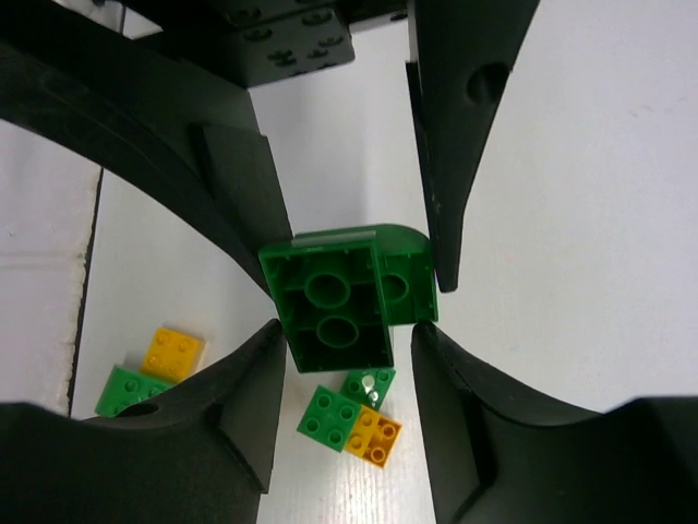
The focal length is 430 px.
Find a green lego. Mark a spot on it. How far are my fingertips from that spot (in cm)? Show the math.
Where the fingertips would meet: pixel (348, 332), depth ≈ 14.9 cm
Green lego: pixel (331, 415), depth ≈ 26.7 cm
Ahead = object depth - fingertip depth = 26.7 - 14.9 = 11.8 cm
Right of the fingertips ≈ -1.3 cm
Down from the fingertips ≈ 7.0 cm
Total distance = √(ahead² + right² + down²) = √(11.8² + (-1.3)² + 7.0²) = 13.8 cm
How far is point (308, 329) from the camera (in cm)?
13.2
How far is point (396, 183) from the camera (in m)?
0.36
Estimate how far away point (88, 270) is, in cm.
32.7
